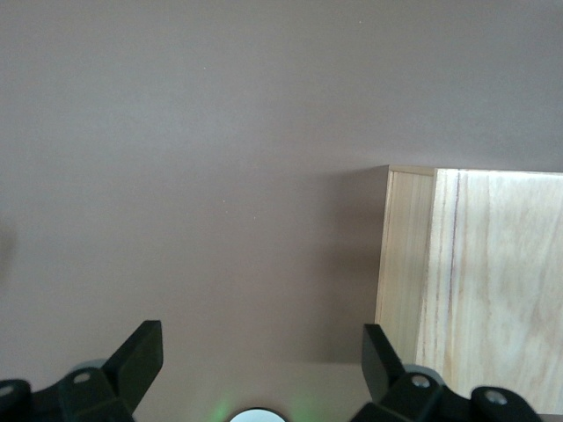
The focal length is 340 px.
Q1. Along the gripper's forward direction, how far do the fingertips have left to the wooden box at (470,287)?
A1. roughly 288 mm

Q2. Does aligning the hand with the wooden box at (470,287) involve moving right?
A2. yes

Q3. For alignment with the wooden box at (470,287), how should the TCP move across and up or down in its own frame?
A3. right: 260 mm / down: 62 mm

